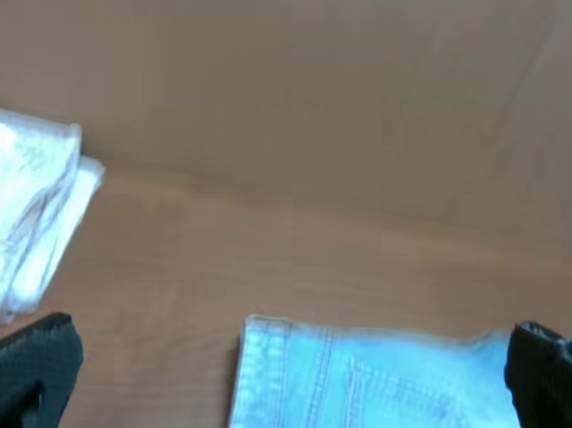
Q1. What translation, sideways and vertical only, points the jaws at the denim @ (325, 377), in millimeters?
A1. right by 28, then down by 266

